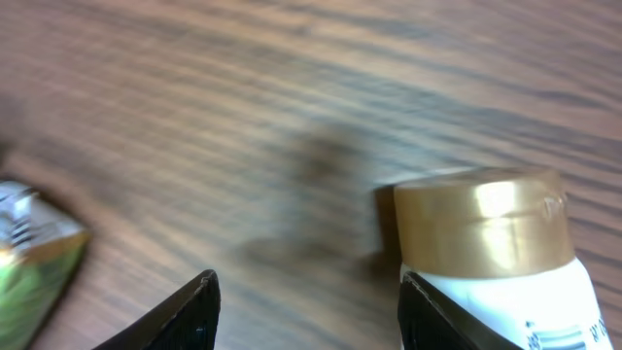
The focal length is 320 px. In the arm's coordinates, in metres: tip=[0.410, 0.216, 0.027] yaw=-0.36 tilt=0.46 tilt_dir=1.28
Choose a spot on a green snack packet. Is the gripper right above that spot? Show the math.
Green snack packet: pixel (44, 238)
Going straight down, the gripper lands at: (311, 261)
Offset right in the picture: about -0.096 m
Offset up in the picture: about 0.011 m
Picture right, in the arm's axes = (cos(yaw), sin(yaw)) = (cos(-0.36), sin(-0.36)) = (0.936, -0.352)
Picture up, in the arm's axes = (-sin(yaw), cos(yaw)) = (0.352, 0.936)
Move = offset right * picture right + offset up * picture up = -0.096 * (0.936, -0.352) + 0.011 * (0.352, 0.936) = (-0.086, 0.044) m
Goal = tip + move = (0.410, 0.216) + (-0.086, 0.044) = (0.324, 0.260) m
Distance to move = sqrt((-0.086)^2 + 0.044^2) = 0.097 m
Lined up (within 0.02 m)? 0.097 >= 0.02, so no
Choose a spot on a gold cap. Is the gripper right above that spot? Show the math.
Gold cap: pixel (482, 222)
Going straight down, the gripper lands at: (311, 261)
Offset right in the picture: about 0.053 m
Offset up in the picture: about 0.020 m
Picture right, in the arm's axes = (cos(yaw), sin(yaw)) = (cos(-0.36), sin(-0.36)) = (0.936, -0.352)
Picture up, in the arm's axes = (-sin(yaw), cos(yaw)) = (0.352, 0.936)
Move = offset right * picture right + offset up * picture up = 0.053 * (0.936, -0.352) + 0.020 * (0.352, 0.936) = (0.057, 0.000) m
Goal = tip + move = (0.410, 0.216) + (0.057, 0.000) = (0.467, 0.216) m
Distance to move = sqrt(0.057^2 + 0.000^2) = 0.057 m
Lined up (within 0.02 m)? 0.057 >= 0.02, so no
